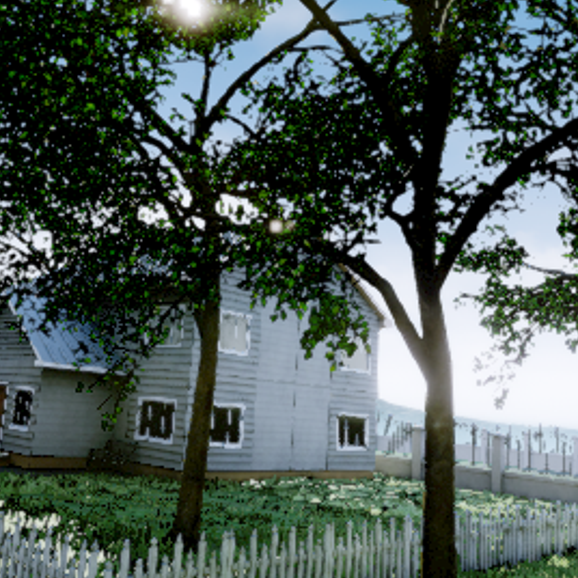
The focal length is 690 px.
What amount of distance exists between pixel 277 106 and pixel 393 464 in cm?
2224

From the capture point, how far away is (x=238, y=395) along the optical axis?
75.7ft

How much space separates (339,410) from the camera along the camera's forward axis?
27042mm

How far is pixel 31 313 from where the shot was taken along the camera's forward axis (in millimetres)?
23637

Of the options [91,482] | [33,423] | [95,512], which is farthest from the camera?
[33,423]

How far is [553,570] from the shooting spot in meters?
14.2

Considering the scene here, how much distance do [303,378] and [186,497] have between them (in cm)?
1346

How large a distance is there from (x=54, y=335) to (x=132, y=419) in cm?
393

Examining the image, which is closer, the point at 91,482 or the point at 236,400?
the point at 91,482

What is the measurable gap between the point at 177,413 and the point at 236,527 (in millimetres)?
7417

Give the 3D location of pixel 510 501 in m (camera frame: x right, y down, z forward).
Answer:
(7.25, 7.04, 24.33)

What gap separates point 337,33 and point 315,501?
14.5 m

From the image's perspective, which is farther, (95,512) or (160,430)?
(160,430)

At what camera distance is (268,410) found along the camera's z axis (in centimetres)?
2410

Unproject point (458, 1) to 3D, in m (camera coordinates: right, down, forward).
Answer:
(1.66, -2.89, 6.94)

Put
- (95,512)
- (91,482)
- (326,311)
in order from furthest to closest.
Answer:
1. (91,482)
2. (95,512)
3. (326,311)

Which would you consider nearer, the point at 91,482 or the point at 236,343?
the point at 91,482

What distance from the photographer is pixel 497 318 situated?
72.1 ft

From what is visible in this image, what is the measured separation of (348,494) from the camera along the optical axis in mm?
21411

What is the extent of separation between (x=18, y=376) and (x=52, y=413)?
2012mm

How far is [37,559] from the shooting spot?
307 inches

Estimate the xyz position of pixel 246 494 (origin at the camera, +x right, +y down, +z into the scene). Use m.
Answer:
(-1.28, 5.69, 19.54)

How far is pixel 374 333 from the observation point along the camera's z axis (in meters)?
29.1
